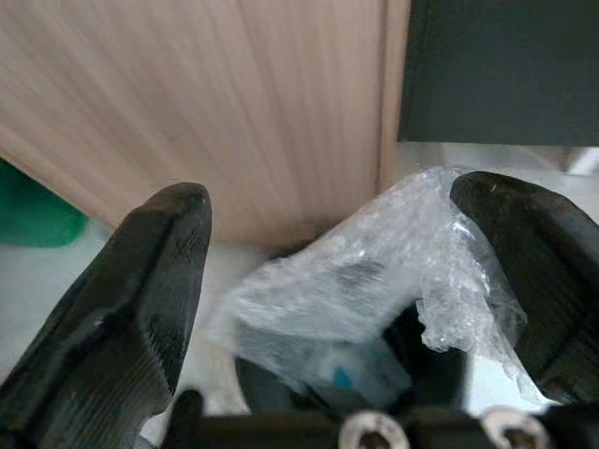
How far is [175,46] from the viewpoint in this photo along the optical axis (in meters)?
0.31

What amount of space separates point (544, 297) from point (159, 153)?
46.1 centimetres

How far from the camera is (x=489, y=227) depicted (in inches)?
3.39

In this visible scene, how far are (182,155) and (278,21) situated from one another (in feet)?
0.76

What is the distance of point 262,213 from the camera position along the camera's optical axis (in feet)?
1.87

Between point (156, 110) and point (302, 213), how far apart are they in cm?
24.1

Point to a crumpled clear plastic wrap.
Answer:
[375,270]

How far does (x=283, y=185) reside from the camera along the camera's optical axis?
0.48m

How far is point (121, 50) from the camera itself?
0.33 meters

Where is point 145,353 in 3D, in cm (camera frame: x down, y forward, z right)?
(2.2, 6.2, -2.5)

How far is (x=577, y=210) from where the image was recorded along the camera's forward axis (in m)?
0.07

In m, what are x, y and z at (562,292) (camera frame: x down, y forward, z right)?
(0.012, 0.064, 0.045)

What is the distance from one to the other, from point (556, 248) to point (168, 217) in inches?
2.78

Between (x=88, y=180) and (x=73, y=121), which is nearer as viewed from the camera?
(x=73, y=121)

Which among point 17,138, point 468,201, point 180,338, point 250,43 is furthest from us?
point 17,138

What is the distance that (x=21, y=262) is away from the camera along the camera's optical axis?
0.89 m

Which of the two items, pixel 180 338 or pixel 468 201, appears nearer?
pixel 180 338

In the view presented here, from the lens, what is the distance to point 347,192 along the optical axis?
473mm
